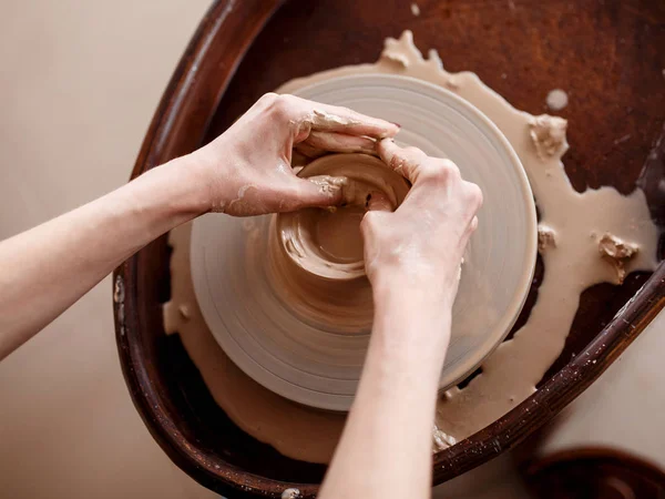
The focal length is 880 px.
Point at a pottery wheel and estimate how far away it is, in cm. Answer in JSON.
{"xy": [344, 344], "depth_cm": 75.7}
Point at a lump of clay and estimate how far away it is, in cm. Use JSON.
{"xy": [331, 245], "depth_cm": 76.2}
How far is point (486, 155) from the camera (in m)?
0.786
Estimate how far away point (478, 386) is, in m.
0.783
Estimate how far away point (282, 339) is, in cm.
77.8
